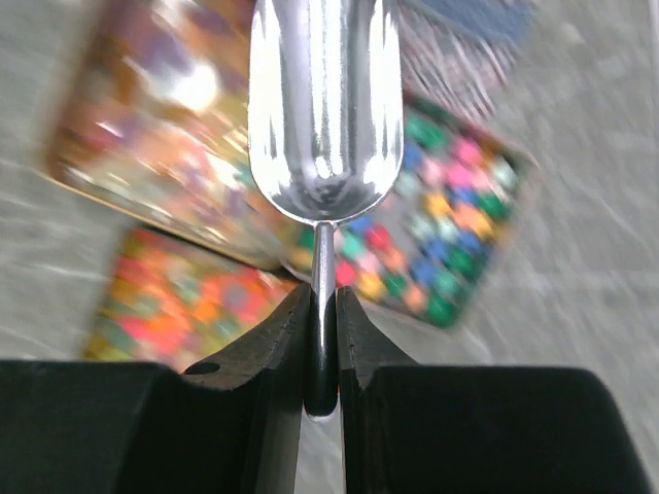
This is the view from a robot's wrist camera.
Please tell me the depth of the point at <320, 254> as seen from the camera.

13.5 cm

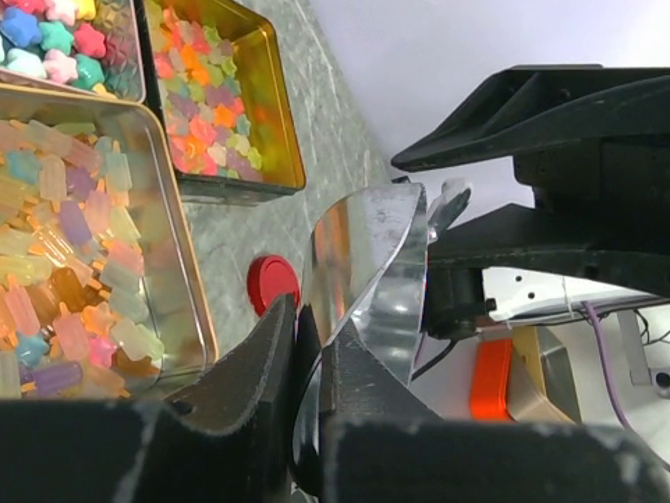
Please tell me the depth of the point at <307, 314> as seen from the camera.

12.9 cm

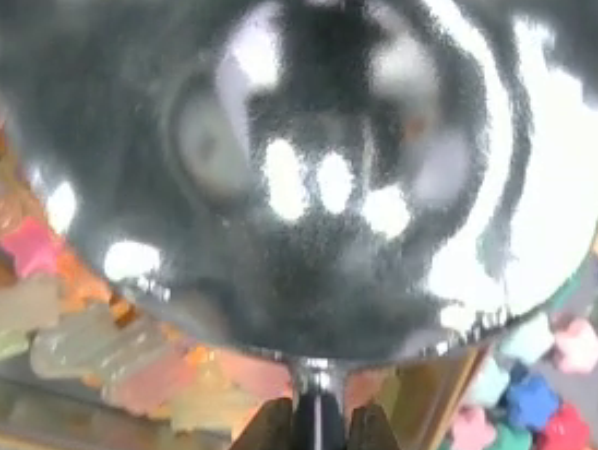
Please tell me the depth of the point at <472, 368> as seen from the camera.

29.6 cm

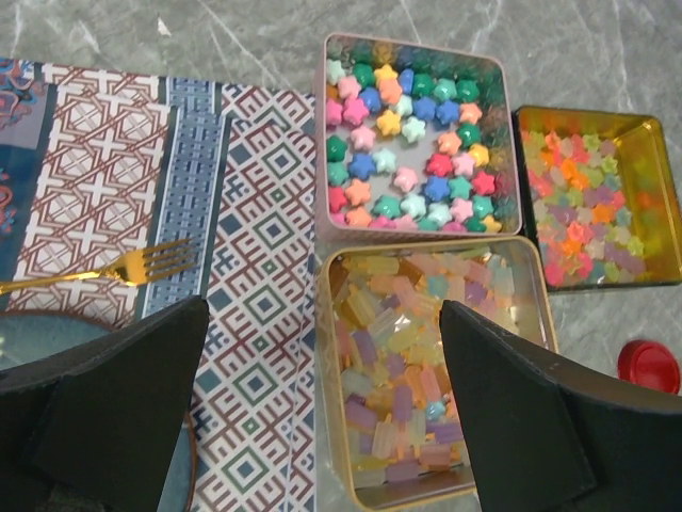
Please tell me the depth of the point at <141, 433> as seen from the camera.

10.2 cm

